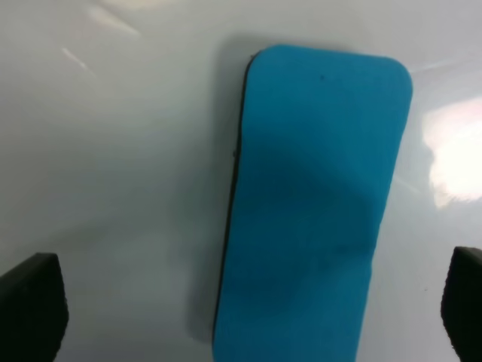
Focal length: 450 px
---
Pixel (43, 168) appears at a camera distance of 0.15 m.
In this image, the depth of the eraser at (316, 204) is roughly 0.14 m.
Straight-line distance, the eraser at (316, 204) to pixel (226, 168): 0.03 m.
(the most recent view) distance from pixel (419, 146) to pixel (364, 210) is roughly 0.03 m
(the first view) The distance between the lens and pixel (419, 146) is 0.15 m.
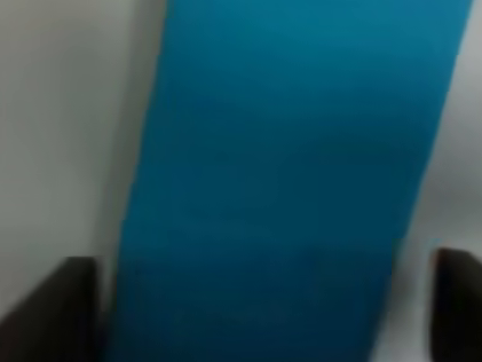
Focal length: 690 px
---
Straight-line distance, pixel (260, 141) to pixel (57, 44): 0.04 m.
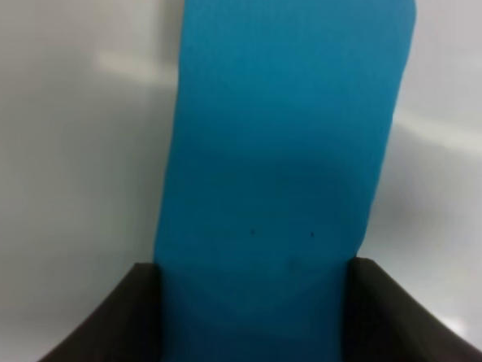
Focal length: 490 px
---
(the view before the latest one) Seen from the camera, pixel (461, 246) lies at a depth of 0.14 m.
